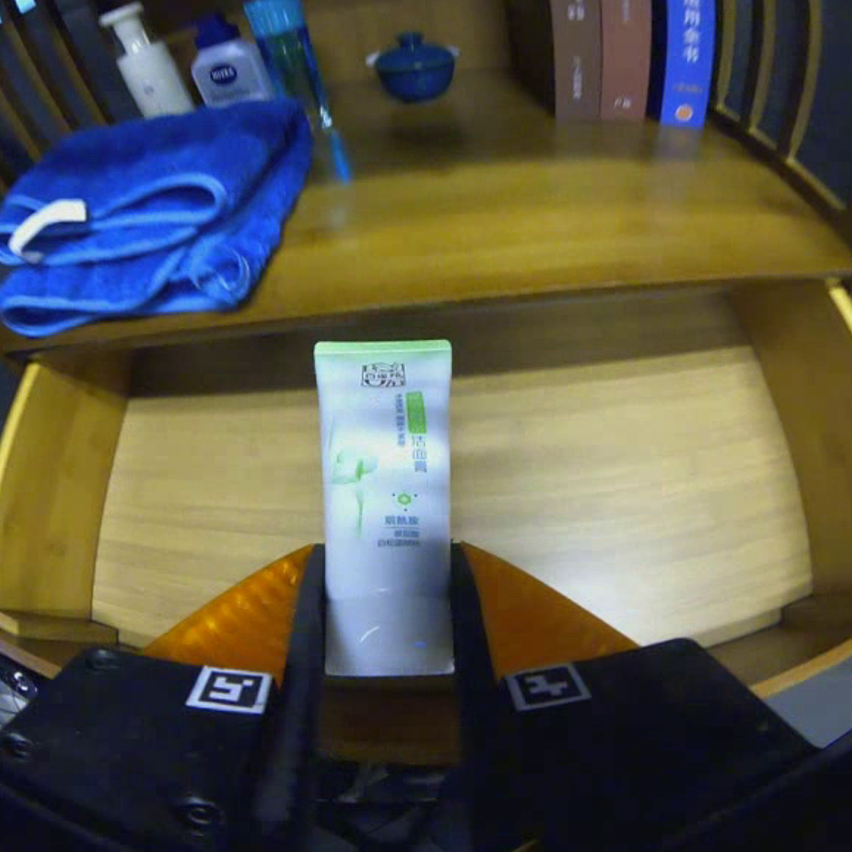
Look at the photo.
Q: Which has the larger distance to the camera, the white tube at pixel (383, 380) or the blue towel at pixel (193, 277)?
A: the blue towel
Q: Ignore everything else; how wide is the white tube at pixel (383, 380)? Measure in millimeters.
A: around 35mm
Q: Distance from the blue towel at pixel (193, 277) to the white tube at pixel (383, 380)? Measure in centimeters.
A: around 12.7cm
